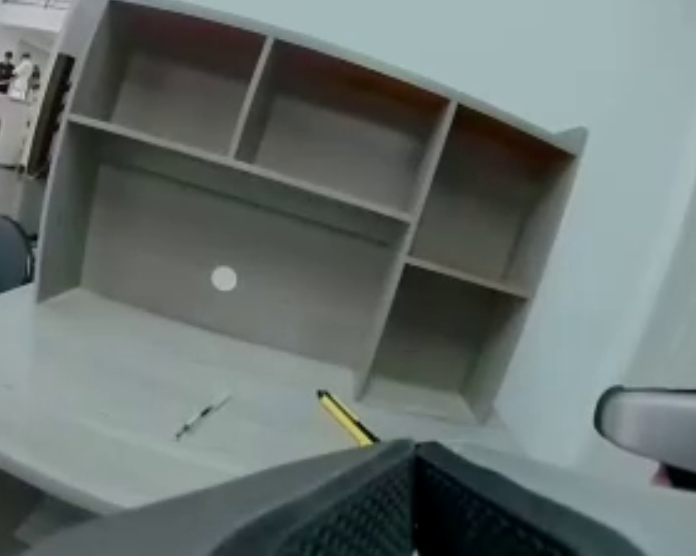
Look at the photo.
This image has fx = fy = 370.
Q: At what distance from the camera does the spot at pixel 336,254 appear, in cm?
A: 73.7cm
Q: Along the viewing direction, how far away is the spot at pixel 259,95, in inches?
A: 22.7in
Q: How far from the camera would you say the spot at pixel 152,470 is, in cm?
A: 38.1cm
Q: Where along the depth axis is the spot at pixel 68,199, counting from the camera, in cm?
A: 62.2cm
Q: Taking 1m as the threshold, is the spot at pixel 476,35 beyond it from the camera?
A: no
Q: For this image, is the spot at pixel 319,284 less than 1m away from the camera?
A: yes
